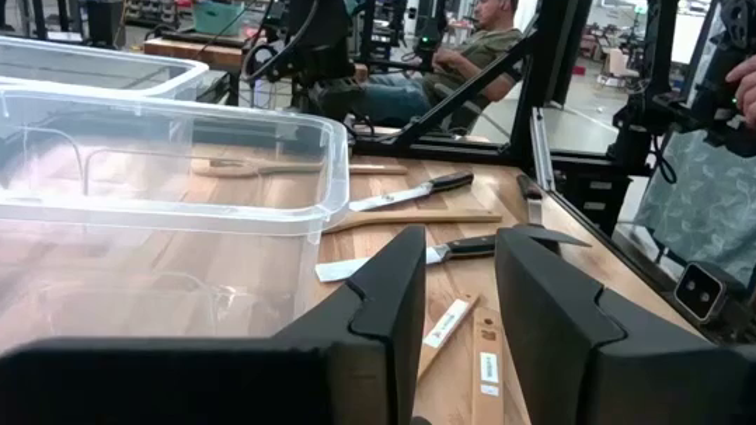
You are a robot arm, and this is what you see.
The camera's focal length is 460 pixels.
Question: Project the fingertip-to-knife at (474, 247) vector onto the approach axis: how long is it? Answer in millimeters. Leave out the unit.
Answer: 350

Question: The gripper must shift which way to line up with the knife at (474, 247), left or right?
Answer: right

